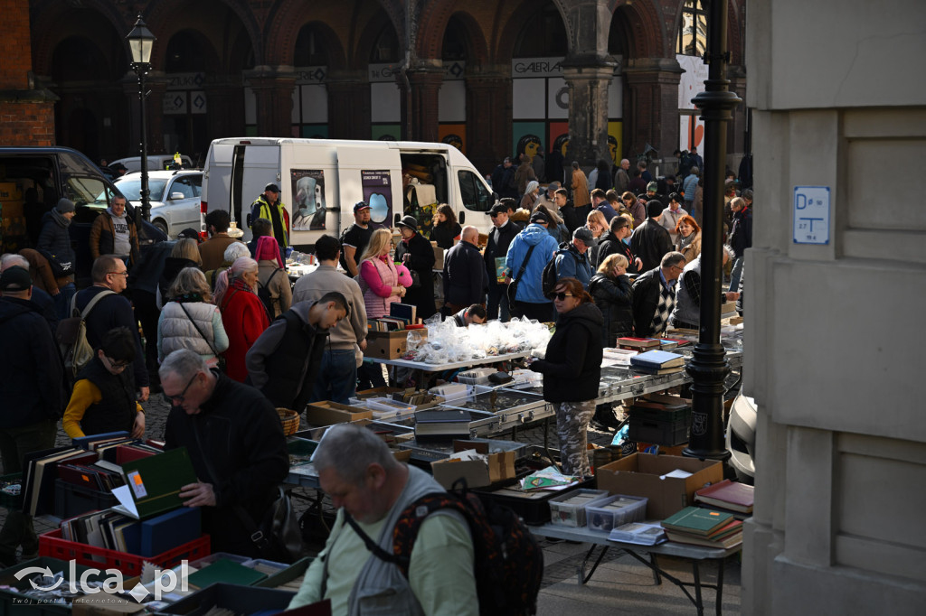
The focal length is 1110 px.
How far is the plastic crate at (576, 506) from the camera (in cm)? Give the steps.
Endpoints: (551, 521), (608, 492)
True size ~ 35.0 cm
Size in the image = sqrt((608 - 551)**2 + (521 - 492)**2) = 64 px
Depth = focal length * true size / size in the image = 1110 * 35.0 / 64 = 607.0 cm
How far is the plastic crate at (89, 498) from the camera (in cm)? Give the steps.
Endpoints: (54, 499), (118, 502)
True size ~ 34.4 cm
Size in the image = sqrt((118 - 54)**2 + (502 - 499)**2) = 64 px
Depth = focal length * true size / size in the image = 1110 * 34.4 / 64 = 596.6 cm
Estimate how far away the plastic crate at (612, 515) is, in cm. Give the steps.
Endpoints: (586, 521), (647, 501)
True size ~ 34.4 cm
Size in the image = sqrt((647 - 586)**2 + (521 - 501)**2) = 64 px
Depth = focal length * true size / size in the image = 1110 * 34.4 / 64 = 596.6 cm
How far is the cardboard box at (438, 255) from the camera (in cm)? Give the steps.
Endpoints: (435, 241), (438, 270)
True size ~ 38.9 cm
Size in the image = sqrt((438 - 435)**2 + (270 - 241)**2) = 29 px
Depth = focal length * true size / size in the image = 1110 * 38.9 / 29 = 1488.9 cm
